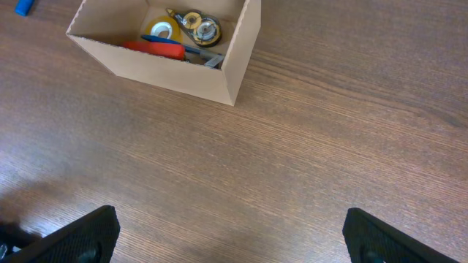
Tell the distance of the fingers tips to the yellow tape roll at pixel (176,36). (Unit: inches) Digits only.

12.9

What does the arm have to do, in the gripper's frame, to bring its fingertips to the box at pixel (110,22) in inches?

left by 6.6, up by 2.9, forward by 11.0

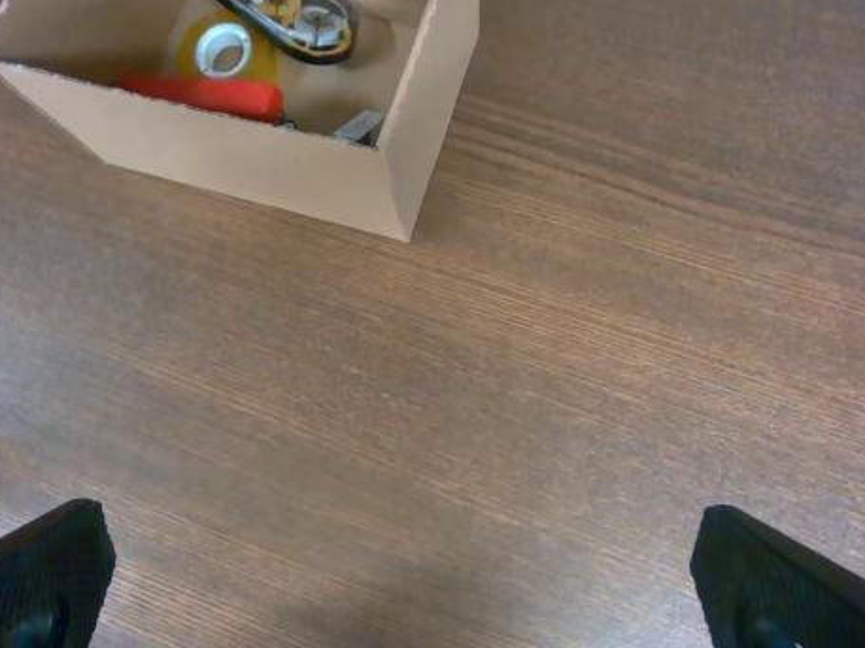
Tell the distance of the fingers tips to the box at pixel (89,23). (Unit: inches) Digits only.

13.2

